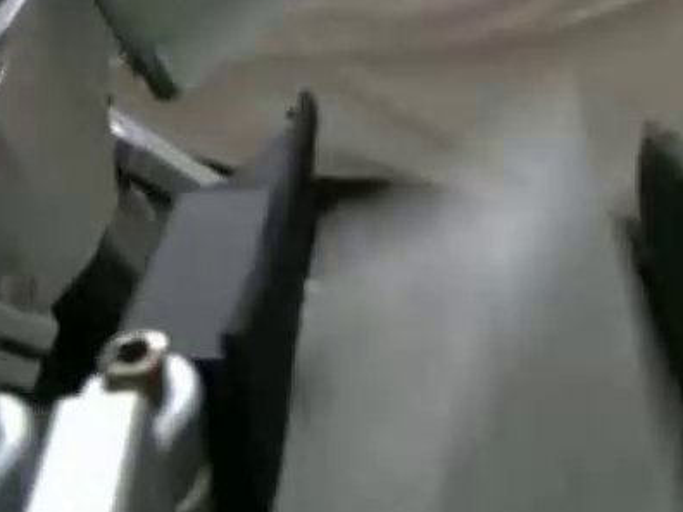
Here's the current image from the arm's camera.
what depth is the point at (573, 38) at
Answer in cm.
Roughly 75.5 centimeters.
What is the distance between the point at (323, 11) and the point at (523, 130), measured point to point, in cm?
Around 20.8 centimeters.
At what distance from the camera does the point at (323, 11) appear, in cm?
Depth: 69.5 centimeters.
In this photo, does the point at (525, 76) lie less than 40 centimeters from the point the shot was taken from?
No
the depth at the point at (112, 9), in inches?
Roughly 6.2 inches from the viewpoint.
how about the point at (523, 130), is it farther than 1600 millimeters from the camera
No
